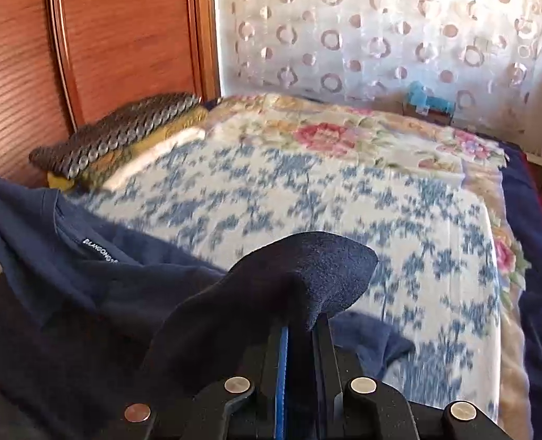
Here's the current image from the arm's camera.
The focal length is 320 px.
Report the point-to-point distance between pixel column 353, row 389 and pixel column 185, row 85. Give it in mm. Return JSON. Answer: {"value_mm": 1517}
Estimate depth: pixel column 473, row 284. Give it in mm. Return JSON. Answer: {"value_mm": 289}
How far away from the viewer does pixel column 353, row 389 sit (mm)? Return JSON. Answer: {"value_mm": 70}
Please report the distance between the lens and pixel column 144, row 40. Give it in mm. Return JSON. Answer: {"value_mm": 1067}
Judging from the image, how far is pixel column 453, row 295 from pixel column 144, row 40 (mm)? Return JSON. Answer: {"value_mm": 1296}
